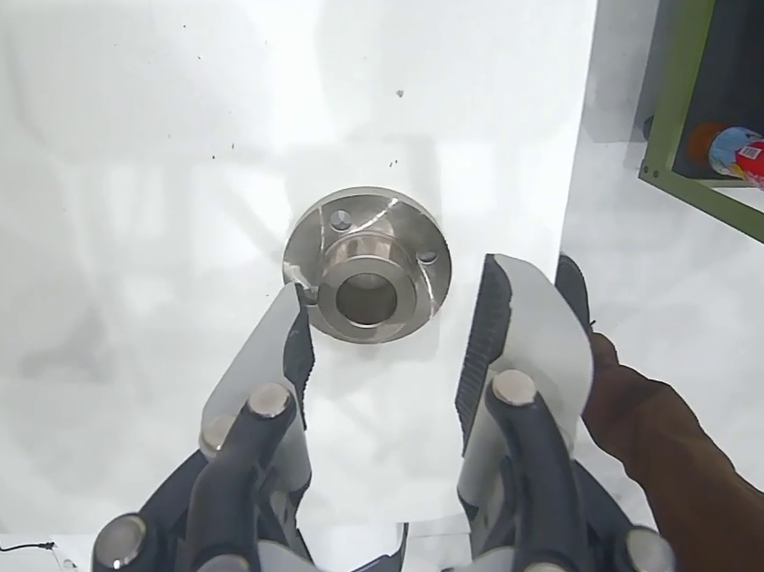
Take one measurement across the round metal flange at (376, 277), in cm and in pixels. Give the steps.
Physical size ≈ 5.2 cm
Opposite edges: (328, 196), (409, 334)
Size in the image = √((409 − 328)² + (334 − 196)²) = 160 px
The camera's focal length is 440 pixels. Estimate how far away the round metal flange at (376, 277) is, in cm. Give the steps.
Depth = focal length × physical size / size in the image = 440 × 5.2 / 160 = 14.3 cm
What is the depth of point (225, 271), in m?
0.157
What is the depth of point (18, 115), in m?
0.128
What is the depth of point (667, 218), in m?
0.793
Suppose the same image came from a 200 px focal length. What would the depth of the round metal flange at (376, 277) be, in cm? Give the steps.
Depth = focal length × physical size / size in the image = 200 × 5.2 / 160 = 6.5 cm
